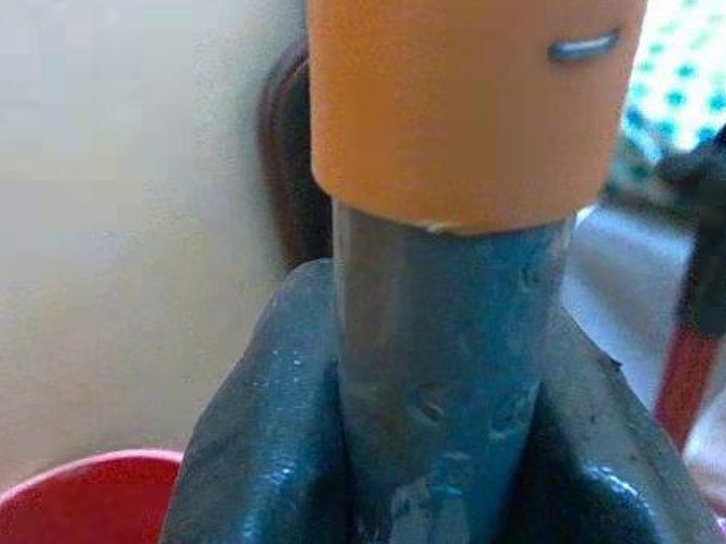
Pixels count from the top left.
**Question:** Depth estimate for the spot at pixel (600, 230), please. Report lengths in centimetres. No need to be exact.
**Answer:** It's 55 cm away.

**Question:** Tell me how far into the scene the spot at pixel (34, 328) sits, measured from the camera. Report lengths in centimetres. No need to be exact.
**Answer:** I'd say 58 cm.

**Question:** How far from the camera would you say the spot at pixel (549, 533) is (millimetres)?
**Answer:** Depth: 63 mm.

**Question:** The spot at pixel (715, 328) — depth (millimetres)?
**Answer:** It's roughly 391 mm from the lens.

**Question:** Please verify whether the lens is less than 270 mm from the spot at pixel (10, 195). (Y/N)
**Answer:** N.

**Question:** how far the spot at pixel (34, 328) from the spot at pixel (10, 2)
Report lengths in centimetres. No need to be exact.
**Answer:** Just about 28 cm.

